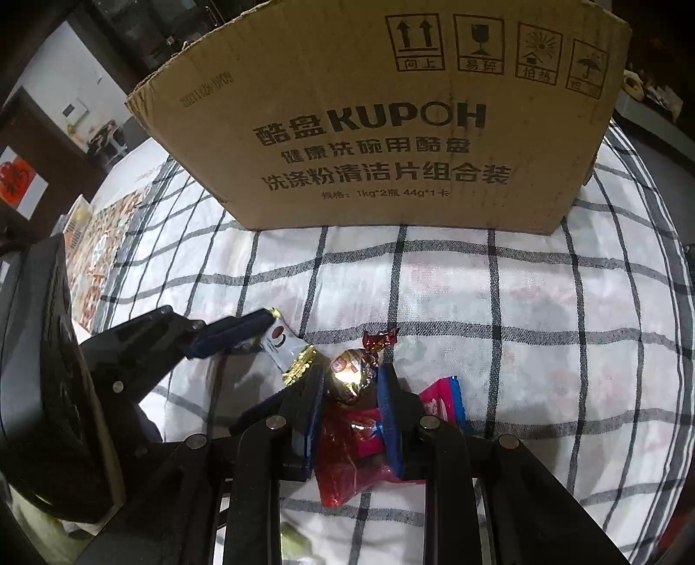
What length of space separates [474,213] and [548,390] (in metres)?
0.111

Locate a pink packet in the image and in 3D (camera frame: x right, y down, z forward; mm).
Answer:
[445, 402], at (47, 51, 121)

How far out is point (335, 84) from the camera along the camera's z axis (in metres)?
0.077

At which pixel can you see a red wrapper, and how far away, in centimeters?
[348,461], 11.0 centimeters

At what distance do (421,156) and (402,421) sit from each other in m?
0.111

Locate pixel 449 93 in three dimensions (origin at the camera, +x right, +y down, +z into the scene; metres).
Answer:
(0.036, -0.076, 0.072)

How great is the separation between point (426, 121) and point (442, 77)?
0.075ft

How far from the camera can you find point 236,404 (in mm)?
159

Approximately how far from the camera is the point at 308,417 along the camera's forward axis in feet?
0.272

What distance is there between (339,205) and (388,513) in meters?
0.184

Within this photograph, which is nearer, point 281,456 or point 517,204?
point 281,456

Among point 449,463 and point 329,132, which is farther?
point 329,132

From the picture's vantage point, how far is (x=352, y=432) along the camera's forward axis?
11.3cm

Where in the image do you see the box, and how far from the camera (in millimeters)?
(391, 122), 92 millimeters

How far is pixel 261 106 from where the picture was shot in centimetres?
8.9

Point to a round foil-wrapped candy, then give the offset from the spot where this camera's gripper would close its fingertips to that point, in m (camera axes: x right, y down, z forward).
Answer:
(350,374), offset (-0.002, -0.002, -0.009)

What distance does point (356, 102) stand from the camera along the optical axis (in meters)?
0.085

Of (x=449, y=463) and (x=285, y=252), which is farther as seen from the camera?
(x=285, y=252)

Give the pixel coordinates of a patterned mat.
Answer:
(104,257)

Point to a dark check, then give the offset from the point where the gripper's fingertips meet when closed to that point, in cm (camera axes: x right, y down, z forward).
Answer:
(521, 304), offset (9.8, -3.3, 0.4)

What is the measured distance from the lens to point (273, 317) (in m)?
0.167

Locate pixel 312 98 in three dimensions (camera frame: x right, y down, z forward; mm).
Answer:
(-16, -81, 84)

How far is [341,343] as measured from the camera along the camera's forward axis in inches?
6.13
